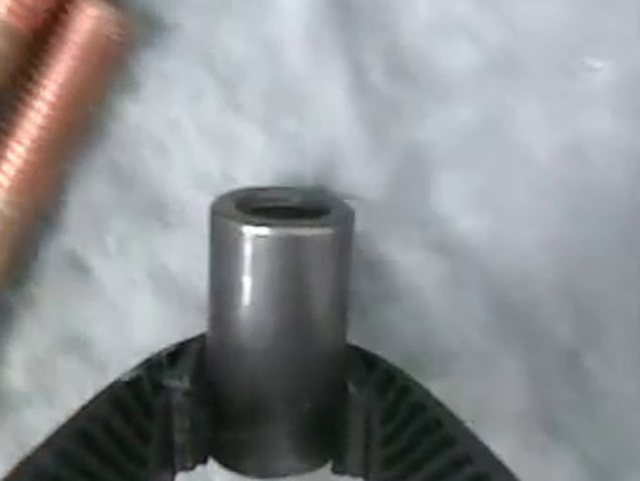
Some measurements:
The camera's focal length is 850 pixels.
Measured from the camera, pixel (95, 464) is 9.9 centimetres away.
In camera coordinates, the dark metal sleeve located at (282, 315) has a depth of 10.9 centimetres.
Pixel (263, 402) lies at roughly 11.2 centimetres from the camera.
